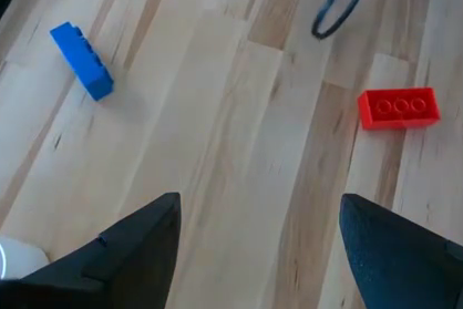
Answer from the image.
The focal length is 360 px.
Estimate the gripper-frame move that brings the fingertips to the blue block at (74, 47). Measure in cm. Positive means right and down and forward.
[-15, -3, 22]
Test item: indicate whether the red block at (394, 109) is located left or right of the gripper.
right
